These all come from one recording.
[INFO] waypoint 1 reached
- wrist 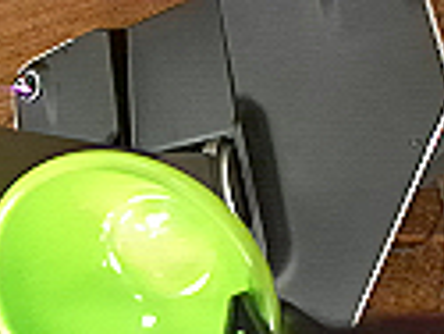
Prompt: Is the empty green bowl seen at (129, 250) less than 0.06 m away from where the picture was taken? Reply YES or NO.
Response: NO

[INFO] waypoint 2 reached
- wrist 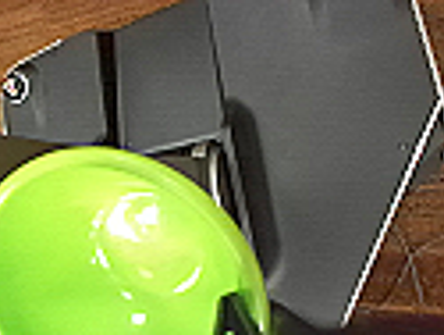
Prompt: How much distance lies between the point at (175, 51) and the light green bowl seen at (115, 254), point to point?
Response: 0.403 m

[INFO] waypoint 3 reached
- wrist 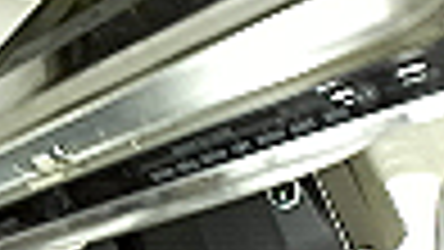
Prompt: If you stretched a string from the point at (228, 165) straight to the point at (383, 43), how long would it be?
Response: 0.124 m

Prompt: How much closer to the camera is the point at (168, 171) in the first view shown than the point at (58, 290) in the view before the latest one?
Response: 0.042 m

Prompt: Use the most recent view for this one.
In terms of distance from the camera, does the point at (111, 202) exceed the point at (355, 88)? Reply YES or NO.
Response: YES

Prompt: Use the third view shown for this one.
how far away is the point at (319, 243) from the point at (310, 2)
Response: 0.457 m

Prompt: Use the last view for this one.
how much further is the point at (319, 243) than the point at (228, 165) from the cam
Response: 0.311 m

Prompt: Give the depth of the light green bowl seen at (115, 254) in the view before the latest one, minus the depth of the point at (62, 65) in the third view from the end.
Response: -0.379 m

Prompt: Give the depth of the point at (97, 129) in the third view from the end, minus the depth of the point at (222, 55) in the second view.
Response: 0.077 m

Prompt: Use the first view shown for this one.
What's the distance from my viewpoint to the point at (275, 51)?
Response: 0.407 m

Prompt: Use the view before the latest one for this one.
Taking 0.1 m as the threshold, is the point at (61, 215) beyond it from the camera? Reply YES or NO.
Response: YES

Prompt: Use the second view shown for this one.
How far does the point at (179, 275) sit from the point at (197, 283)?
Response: 0.010 m

